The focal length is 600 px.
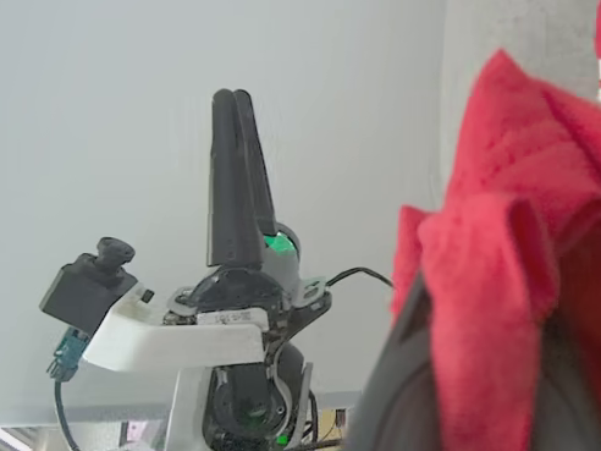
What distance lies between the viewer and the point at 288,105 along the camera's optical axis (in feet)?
2.242

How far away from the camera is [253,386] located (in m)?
0.330

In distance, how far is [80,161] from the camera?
0.700 m

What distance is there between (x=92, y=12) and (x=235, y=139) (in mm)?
430

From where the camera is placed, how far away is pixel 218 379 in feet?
1.090

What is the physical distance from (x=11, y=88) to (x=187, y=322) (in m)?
0.486

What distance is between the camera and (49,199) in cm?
71.1

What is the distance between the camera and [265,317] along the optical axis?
0.966ft

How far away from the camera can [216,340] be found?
286 millimetres

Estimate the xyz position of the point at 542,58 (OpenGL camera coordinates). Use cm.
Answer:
(12.6, 9.0, -29.7)

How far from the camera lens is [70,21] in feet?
2.185

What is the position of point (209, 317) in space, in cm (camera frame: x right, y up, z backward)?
(-3.9, -4.1, -29.4)

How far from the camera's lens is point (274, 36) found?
662 millimetres

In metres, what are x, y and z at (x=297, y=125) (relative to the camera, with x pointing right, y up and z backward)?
(-0.002, 0.112, -0.689)
